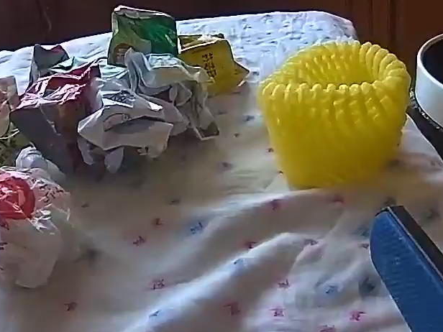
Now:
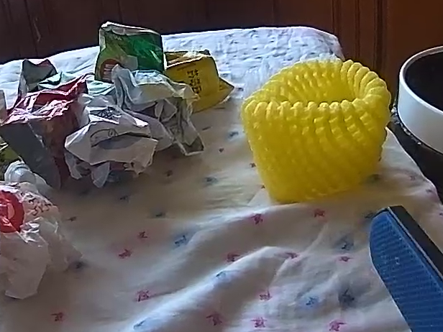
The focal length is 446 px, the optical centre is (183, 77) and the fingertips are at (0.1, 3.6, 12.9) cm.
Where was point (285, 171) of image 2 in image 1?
[303, 156]
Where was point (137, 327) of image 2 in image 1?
[152, 317]
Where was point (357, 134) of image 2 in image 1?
[376, 118]
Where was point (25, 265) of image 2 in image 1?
[36, 254]
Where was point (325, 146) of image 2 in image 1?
[344, 130]
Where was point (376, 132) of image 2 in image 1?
[396, 115]
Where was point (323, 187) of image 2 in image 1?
[342, 172]
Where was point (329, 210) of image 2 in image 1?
[348, 196]
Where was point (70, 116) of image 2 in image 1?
[82, 101]
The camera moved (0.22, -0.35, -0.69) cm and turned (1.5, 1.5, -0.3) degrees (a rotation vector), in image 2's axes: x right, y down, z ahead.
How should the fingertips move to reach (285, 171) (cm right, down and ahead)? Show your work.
Match in image 1: (303, 156)
Lens distortion: small
With the camera's turn undone = (303, 156) rotated by (-1.5, -1.5, 0.3) degrees = (291, 168)
Disparity in x = 291 − 285 = 6 px, too small to triangulate
Depth ≈ 24.8 cm
Right of the camera ≈ 5.9 cm
Down from the camera ≈ 5.4 cm
Offset = (right, down, depth) − fingertips = (5.9, 5.4, 24.8) − (0.1, 3.6, 12.9) = (5.8, 1.8, 11.9) cm
Between the fingers? no
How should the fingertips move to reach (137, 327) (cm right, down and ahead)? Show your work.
Match in image 1: (152, 317)
Lens distortion: too large to triangulate
Depth ≈ 18.6 cm
Right of the camera ≈ -2.2 cm
Down from the camera ≈ 11.8 cm
Offset = (right, down, depth) − fingertips = (-2.2, 11.8, 18.6) − (0.1, 3.6, 12.9) = (-2.3, 8.2, 5.7) cm
Between the fingers? no
